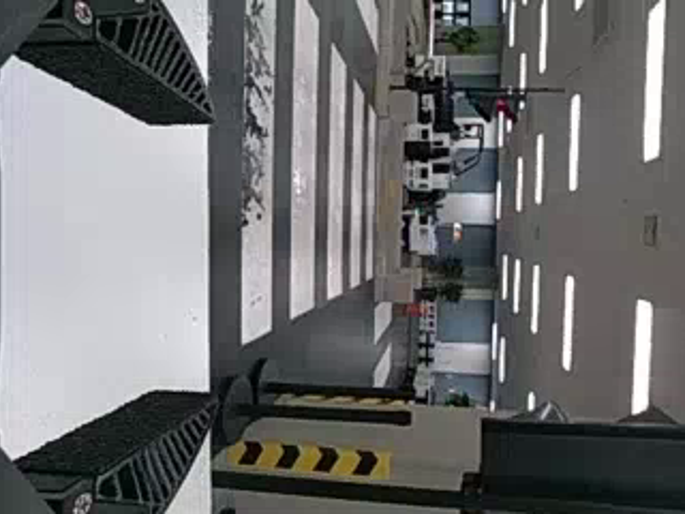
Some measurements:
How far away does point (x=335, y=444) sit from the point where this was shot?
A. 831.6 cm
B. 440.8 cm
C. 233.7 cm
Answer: C
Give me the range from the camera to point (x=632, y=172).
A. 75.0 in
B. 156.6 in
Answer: B
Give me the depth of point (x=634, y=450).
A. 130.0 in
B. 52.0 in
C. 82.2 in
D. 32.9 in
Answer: B
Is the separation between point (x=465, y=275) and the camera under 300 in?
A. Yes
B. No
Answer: B
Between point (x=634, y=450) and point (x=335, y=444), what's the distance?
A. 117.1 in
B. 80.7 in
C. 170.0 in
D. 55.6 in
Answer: D
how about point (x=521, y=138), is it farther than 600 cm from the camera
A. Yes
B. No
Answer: A
